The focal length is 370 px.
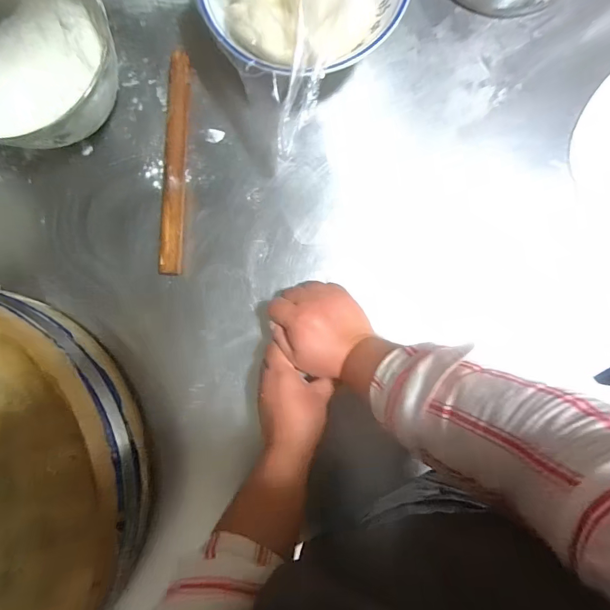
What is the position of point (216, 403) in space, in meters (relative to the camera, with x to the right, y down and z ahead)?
(-0.107, 0.119, 0.445)

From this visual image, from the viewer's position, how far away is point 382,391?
1.049 feet

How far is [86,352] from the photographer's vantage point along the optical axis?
41.0 centimetres

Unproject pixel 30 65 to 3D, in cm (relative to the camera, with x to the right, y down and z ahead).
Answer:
(-31.9, -27.9, 42.7)

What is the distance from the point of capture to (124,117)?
1.514 feet

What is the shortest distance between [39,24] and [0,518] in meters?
0.531

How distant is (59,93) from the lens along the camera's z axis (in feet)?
1.456

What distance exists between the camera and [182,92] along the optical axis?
0.436 meters

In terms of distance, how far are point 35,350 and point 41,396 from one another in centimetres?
4.5

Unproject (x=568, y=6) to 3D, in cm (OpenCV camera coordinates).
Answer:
(31.8, -36.0, 44.4)

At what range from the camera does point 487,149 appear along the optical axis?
0.471 meters

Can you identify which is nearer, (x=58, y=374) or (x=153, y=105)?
(x=58, y=374)

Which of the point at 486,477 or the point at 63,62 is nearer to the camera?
the point at 486,477

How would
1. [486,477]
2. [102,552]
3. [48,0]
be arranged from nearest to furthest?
[486,477]
[102,552]
[48,0]

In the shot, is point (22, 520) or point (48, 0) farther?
point (48, 0)

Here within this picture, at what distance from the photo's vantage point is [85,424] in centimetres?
35.1

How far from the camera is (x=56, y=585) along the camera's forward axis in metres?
0.336

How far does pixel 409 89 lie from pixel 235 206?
0.270m

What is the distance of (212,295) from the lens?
1.475ft

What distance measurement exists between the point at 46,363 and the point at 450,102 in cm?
54.1

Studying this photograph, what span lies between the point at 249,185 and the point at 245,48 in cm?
13.9

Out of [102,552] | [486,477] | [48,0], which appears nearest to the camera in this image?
[486,477]

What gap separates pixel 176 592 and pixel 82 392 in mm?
202
